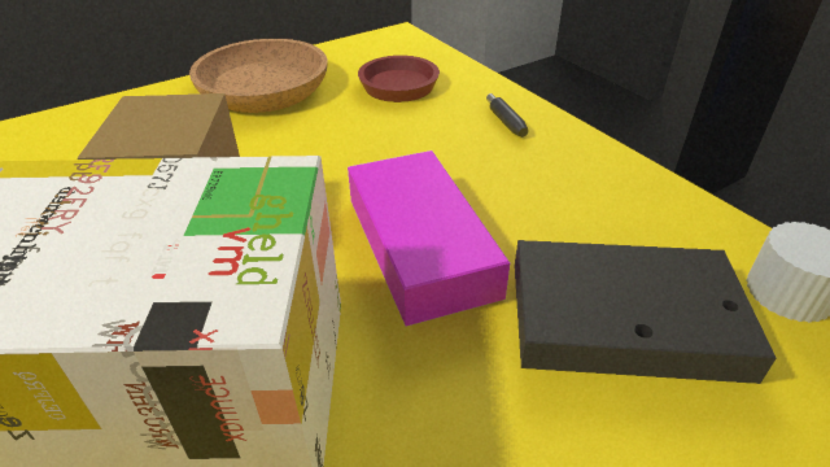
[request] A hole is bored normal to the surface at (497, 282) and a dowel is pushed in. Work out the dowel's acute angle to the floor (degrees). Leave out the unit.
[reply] 0
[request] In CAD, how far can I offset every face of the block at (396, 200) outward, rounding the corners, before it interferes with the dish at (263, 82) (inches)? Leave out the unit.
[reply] 4
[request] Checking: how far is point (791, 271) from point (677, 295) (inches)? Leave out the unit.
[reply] 2
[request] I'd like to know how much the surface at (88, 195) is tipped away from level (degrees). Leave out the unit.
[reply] 0
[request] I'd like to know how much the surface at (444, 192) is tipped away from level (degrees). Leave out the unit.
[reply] 0
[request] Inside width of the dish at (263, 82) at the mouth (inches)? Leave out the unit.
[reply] 3
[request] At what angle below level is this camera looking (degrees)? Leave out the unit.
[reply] 40
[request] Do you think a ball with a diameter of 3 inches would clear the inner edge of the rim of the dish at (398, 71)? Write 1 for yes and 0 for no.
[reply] 0
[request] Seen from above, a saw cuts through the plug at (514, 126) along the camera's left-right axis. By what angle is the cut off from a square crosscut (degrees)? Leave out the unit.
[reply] 19
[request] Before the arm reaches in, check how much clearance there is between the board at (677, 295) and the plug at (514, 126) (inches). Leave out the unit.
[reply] 4
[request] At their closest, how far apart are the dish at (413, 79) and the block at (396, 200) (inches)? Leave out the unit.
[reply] 4
